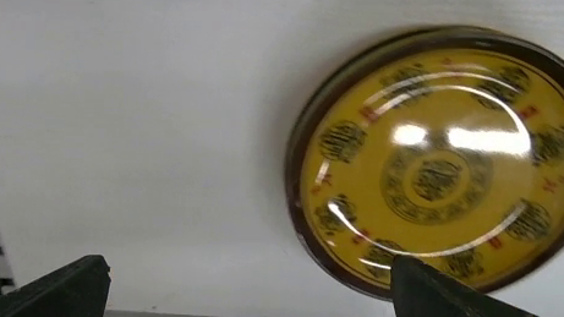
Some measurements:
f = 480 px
The left-right offset of the yellow plate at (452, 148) with respect to the end effector is 10 cm right.
The yellow plate is at a depth of 24 cm.
